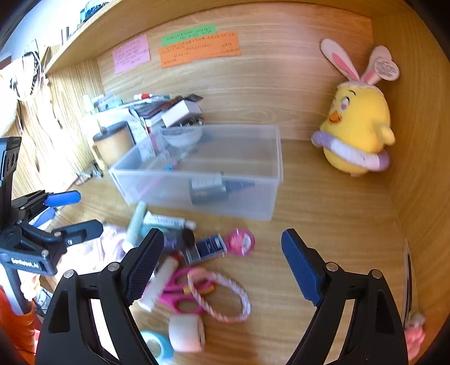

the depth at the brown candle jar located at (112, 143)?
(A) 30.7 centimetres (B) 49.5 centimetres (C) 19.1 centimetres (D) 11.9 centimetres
(A)
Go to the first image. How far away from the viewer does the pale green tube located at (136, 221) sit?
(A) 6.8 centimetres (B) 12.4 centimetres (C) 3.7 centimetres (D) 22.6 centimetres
(D)
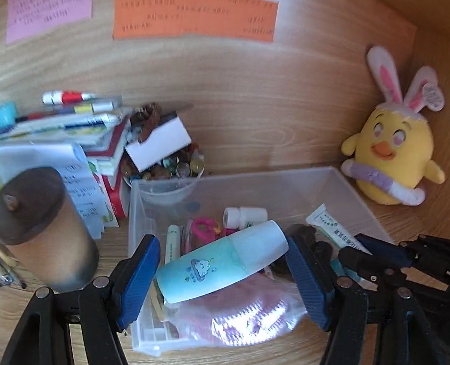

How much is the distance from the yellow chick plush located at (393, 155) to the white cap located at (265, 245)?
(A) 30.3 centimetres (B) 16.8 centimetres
(A)
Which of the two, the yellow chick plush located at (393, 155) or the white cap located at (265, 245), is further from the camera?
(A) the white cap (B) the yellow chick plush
(B)
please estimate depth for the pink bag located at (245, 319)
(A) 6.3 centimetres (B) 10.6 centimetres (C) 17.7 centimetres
(B)
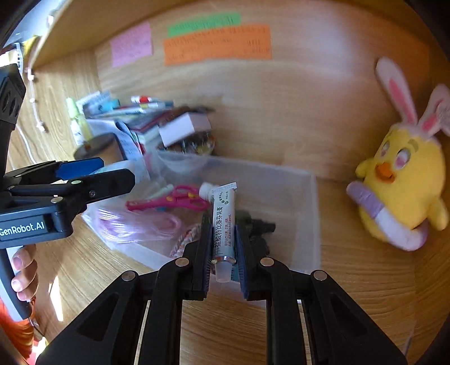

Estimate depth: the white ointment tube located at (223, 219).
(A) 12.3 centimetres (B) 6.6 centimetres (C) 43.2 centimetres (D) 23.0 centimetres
(A)
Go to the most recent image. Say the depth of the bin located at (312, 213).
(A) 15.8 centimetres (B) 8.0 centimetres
(A)
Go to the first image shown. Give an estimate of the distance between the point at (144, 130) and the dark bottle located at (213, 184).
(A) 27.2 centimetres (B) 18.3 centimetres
(A)
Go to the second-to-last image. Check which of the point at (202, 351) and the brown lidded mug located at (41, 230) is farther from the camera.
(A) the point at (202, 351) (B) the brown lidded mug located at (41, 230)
(A)
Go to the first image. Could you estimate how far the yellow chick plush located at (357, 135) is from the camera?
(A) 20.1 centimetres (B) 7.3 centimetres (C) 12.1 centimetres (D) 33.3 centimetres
(A)
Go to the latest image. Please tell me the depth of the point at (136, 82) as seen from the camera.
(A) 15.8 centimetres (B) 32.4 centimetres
(B)
